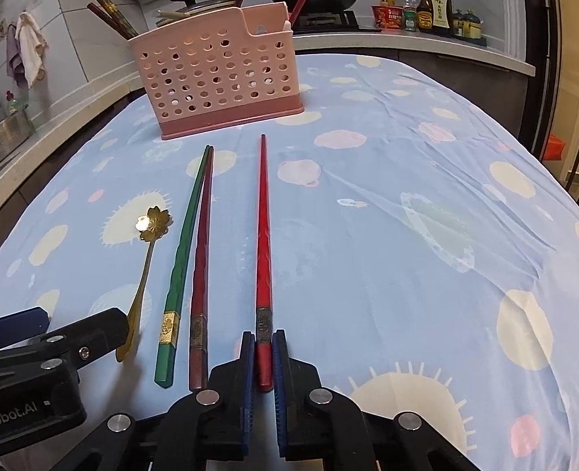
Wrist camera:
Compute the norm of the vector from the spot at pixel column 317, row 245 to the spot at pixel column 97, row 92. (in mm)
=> approximately 967 millimetres
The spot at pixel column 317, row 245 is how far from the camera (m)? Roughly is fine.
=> approximately 0.16 metres
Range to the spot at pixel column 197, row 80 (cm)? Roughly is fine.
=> approximately 28 centimetres
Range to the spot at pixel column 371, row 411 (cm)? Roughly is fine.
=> approximately 9 centimetres
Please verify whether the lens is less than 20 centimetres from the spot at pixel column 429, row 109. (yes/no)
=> no
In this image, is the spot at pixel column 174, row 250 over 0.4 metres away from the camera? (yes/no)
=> no
